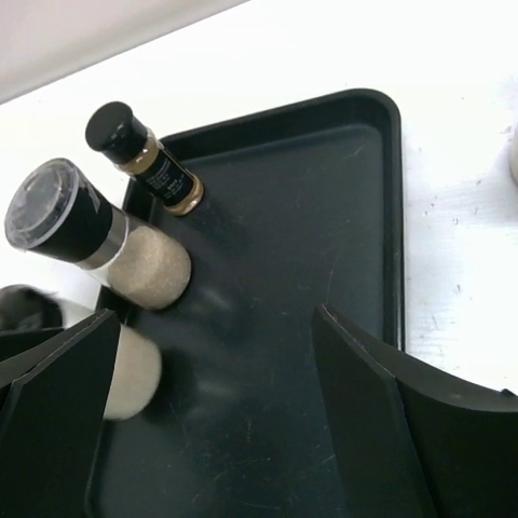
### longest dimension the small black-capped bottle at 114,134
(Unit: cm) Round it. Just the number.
11

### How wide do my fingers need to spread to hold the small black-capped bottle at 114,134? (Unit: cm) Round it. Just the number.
3

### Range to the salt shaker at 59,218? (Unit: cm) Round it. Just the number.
25

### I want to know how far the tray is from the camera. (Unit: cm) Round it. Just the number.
32

